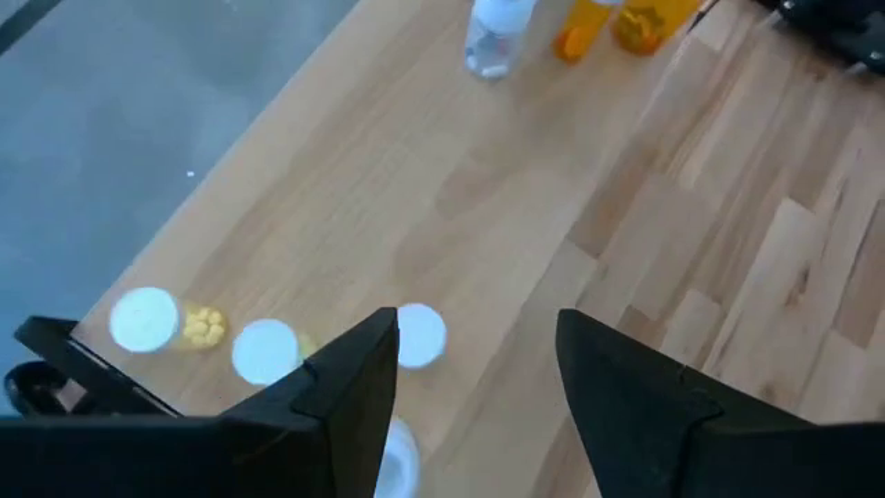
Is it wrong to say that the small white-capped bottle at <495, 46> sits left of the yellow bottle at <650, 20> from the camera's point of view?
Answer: no
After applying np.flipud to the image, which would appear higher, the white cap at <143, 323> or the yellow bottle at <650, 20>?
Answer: the white cap
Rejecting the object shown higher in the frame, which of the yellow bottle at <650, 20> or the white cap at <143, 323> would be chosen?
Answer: the white cap
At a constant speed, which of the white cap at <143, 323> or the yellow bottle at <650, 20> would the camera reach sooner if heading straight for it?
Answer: the white cap
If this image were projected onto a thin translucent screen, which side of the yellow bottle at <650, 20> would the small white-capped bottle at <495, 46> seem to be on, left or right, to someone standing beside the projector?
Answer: left
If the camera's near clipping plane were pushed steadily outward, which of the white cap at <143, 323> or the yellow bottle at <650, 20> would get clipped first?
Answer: the white cap
